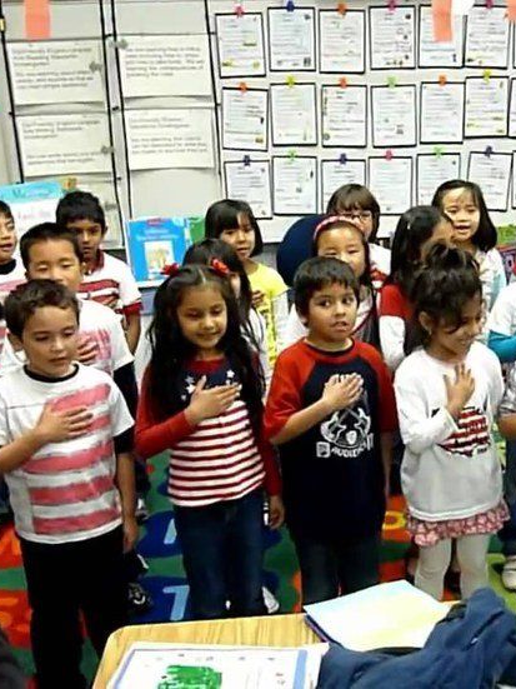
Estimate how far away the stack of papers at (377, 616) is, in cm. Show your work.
Endpoints: (305, 617), (450, 609)
Real size ≈ 22.9 cm
Size in pixels = √((450 - 305)² + (617 - 609)²) = 145 px
Focal length ≈ 900 px
Distance from the camera = focal length · real size / size in pixels = 900 · 22.9 / 145 = 142.1 cm
